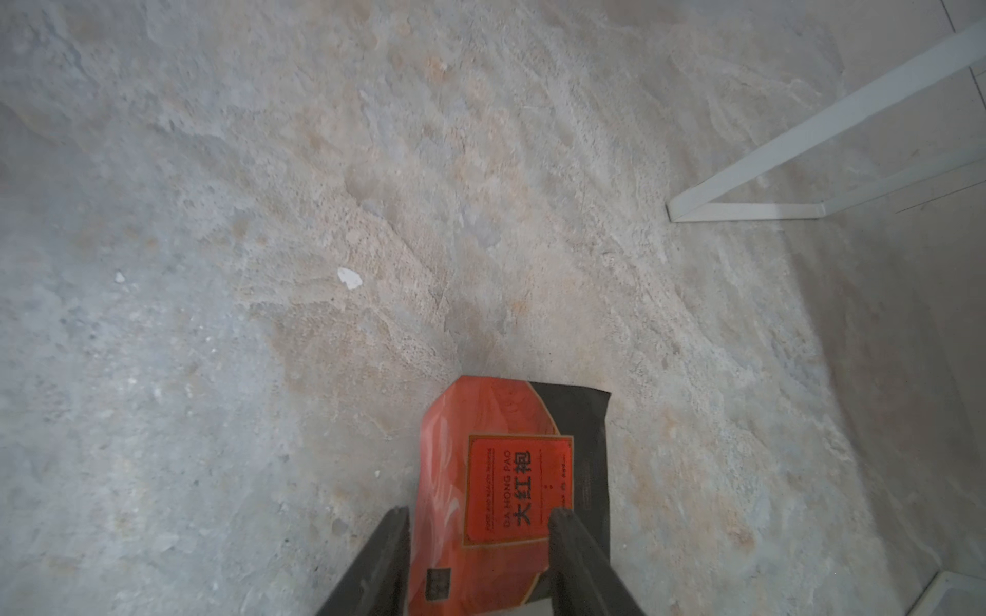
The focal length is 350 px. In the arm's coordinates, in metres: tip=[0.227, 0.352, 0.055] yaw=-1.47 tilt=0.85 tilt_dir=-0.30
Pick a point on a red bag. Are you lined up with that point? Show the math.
Red bag: at (496, 474)
Spot straight below the gripper: (461, 514)
Offset right in the image ≈ 0.012 m
Offset up in the image ≈ 0.011 m
Image right, in the arm's axes = (cos(yaw), sin(yaw)) = (cos(-1.47), sin(-1.47)) = (0.101, -0.995)
Image up, in the arm's axes = (-sin(yaw), cos(yaw)) = (0.995, 0.101)
Move = offset right * image right + offset up * image up = 0.012 * (0.101, -0.995) + 0.011 * (0.995, 0.101) = (0.012, -0.011) m
New position = tip + move = (0.227, 0.352) + (0.012, -0.011) = (0.239, 0.341) m
Length of the move = sqrt(0.012^2 + (-0.011)^2) = 0.016 m
Lined up (within 0.02 m)? 0.016 < 0.02, so yes
